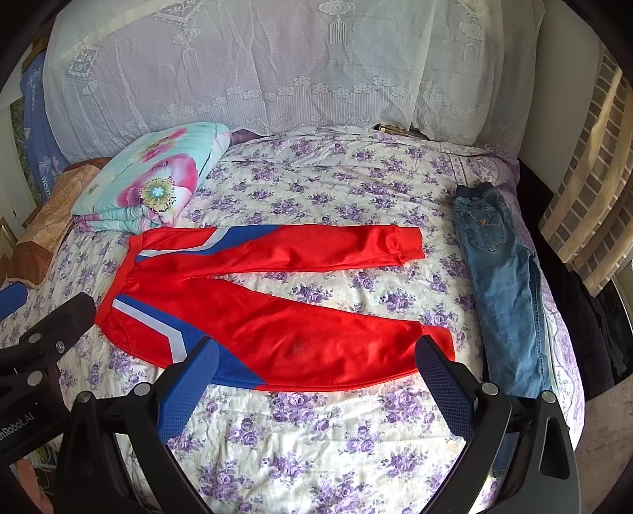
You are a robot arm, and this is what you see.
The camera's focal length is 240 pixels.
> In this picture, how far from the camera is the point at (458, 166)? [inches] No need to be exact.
23 in
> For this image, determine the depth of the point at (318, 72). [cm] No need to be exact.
51 cm
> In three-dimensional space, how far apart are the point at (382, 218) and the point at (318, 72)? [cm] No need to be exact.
46 cm
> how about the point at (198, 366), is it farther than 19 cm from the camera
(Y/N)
N
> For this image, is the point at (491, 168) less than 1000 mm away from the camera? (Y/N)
Y
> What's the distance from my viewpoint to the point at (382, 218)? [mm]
552 mm
